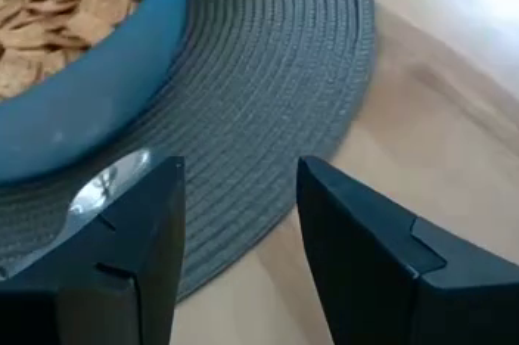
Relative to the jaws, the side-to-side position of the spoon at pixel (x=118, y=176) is 4.9 cm to the left.
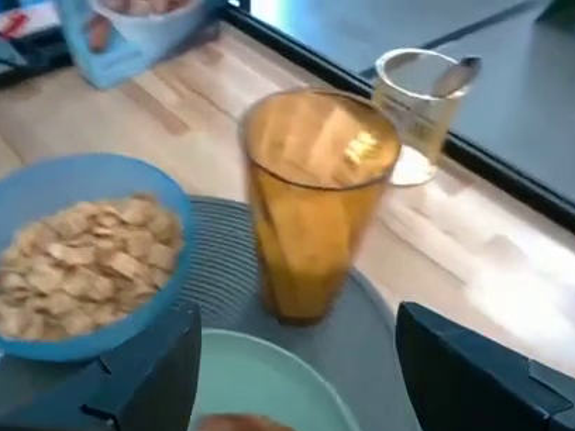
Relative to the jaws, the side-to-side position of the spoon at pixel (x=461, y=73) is 15.3 cm to the right.
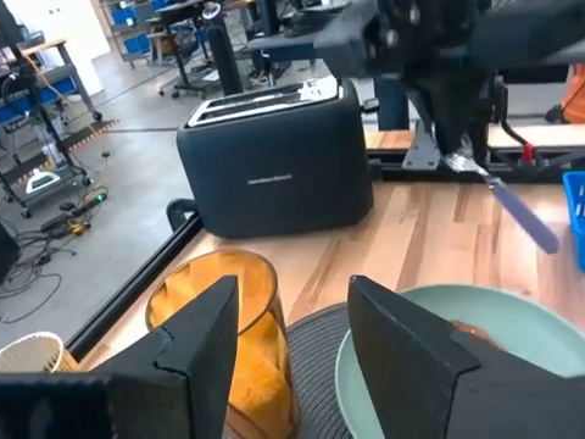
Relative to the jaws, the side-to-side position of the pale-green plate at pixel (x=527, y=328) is 21.7 cm to the right.
